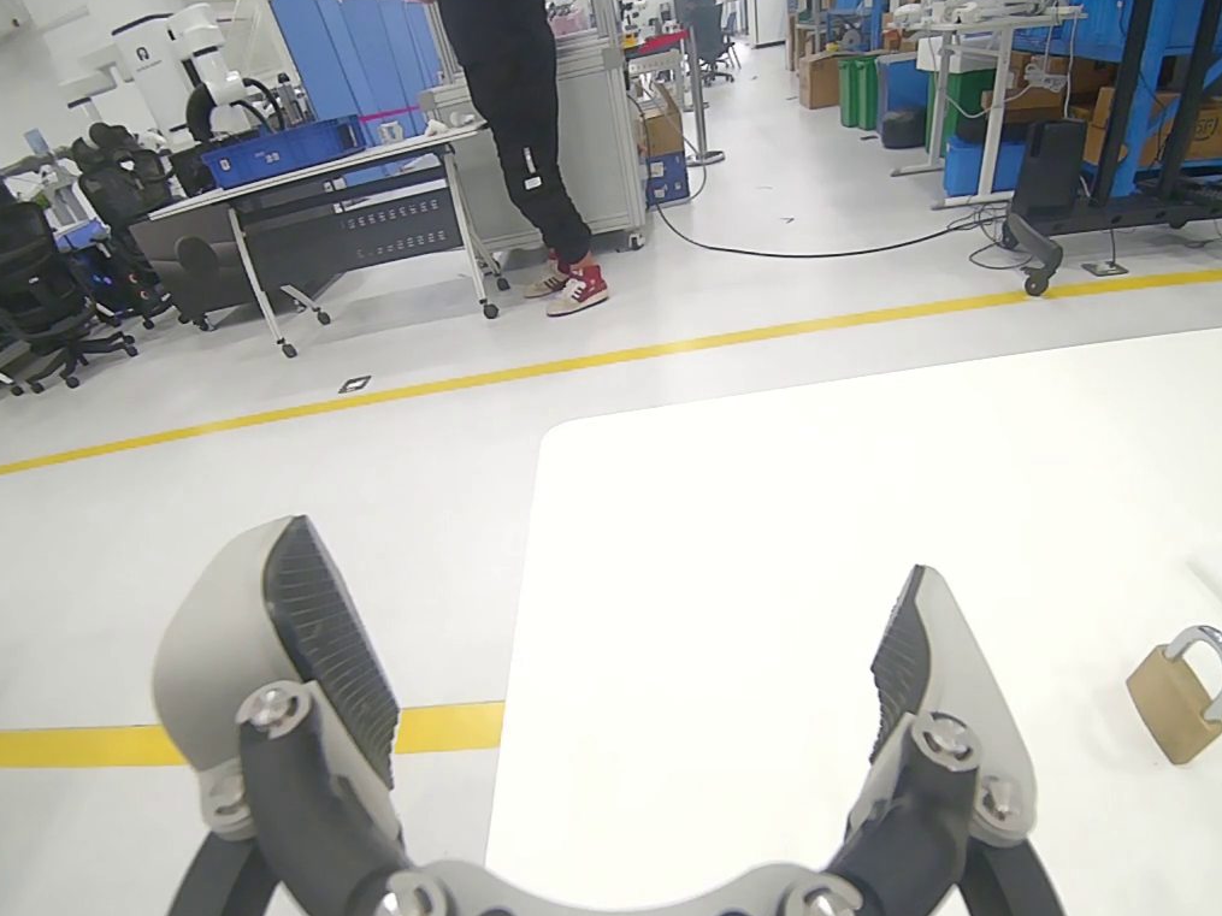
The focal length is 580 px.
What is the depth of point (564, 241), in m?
2.413
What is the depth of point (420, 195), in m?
2.416
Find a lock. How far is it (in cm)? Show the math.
Position in the image: (1186, 696)
Edges: (1165, 644), (1221, 734)
Size in pixels = √((1221 - 1165)² + (734 - 644)²) = 106 px
Real size ≈ 4.3 cm
Depth = focal length · real size / size in pixels = 580 · 4.3 / 106 = 23.5 cm
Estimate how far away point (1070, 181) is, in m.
1.921
